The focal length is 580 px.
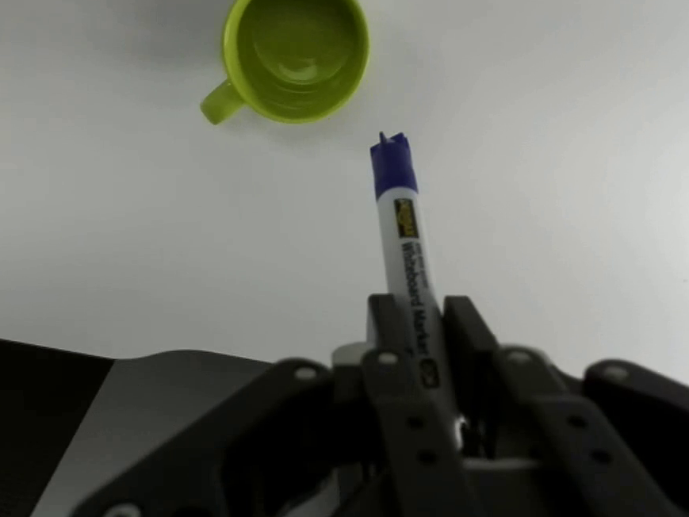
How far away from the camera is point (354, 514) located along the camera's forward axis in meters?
0.09

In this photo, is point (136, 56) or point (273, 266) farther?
point (273, 266)

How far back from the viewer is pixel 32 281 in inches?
20.01

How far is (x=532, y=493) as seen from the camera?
92 millimetres

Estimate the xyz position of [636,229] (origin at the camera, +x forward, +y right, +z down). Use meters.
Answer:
(0.497, 0.243, -0.024)

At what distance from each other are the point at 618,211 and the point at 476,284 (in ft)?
0.42

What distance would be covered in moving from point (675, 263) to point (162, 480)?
1.732 ft

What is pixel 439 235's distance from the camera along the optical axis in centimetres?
49.6

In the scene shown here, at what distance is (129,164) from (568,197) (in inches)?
13.97

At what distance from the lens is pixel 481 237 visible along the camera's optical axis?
0.50 meters

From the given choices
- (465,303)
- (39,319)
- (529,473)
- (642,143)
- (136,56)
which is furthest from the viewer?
(39,319)

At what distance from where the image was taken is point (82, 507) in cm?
8.4

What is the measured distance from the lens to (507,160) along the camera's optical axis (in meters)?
0.47

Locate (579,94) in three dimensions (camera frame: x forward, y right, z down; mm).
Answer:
(443, 175, -122)

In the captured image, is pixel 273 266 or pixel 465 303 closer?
pixel 465 303

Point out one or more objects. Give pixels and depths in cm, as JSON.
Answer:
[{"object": "mug", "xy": [300, 50], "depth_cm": 40.4}, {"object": "blue marker", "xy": [402, 220], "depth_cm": 18.9}]

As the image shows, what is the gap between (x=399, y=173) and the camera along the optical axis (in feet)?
0.66

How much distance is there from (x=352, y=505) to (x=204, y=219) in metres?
0.42
